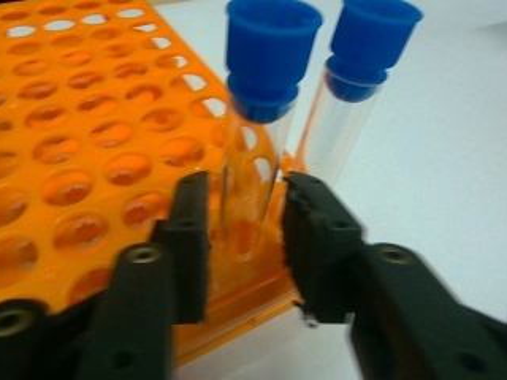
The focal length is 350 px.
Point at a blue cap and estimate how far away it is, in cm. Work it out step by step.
Location: (259, 83)
Opposite edges: (227, 61), (306, 61)
Span in pixels = 306 - 227 = 79 px
True span ≈ 1.3 cm
Distance = focal length · true span / span in pixels = 350 · 1.3 / 79 = 5.8 cm
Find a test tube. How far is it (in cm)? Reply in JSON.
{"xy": [377, 21], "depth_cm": 6.5}
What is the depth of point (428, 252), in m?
0.168
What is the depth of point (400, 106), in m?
0.250
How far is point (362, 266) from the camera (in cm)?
6.7
